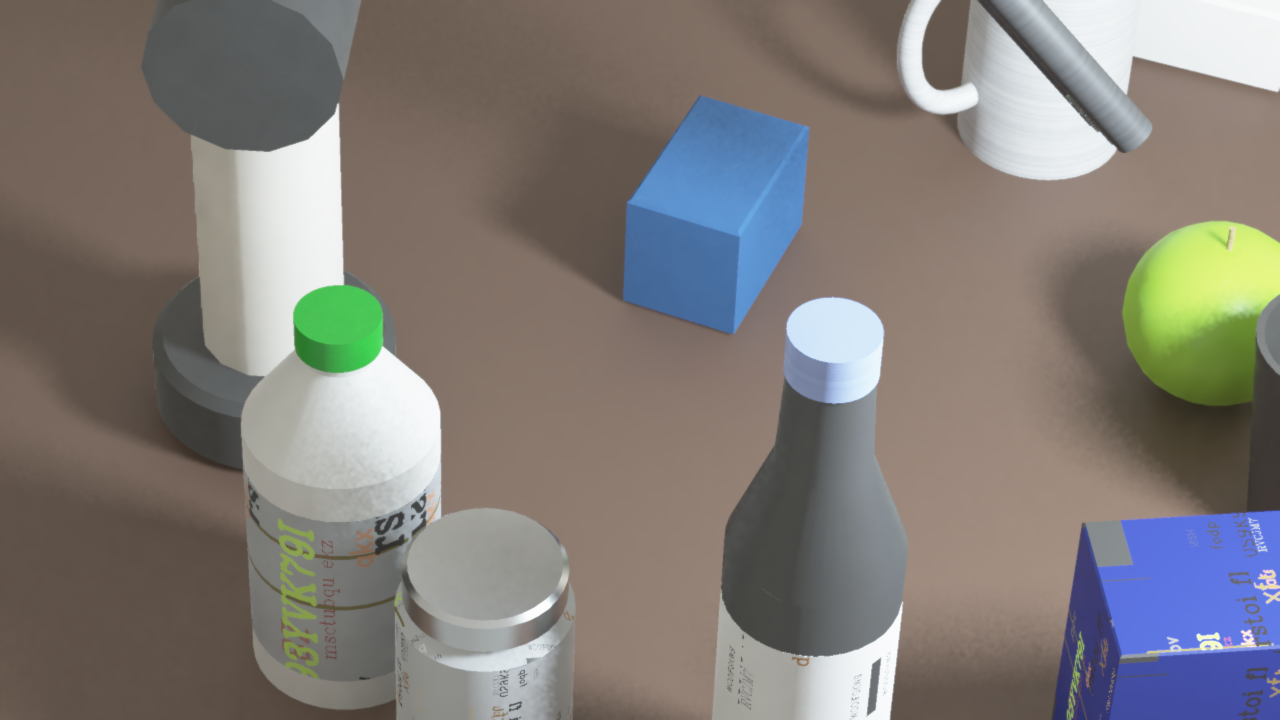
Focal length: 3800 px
### How far does the camera sit from the block at (715, 214)?
148 centimetres

### what is distance of the bottle at (335, 501) to the camera
129 centimetres

### How far off is the jar at (484, 621) from whoever took this picture?
125 centimetres

### Need the closer of the spot at (818, 682) and the spot at (261, 369) to the camera.
The spot at (818, 682)

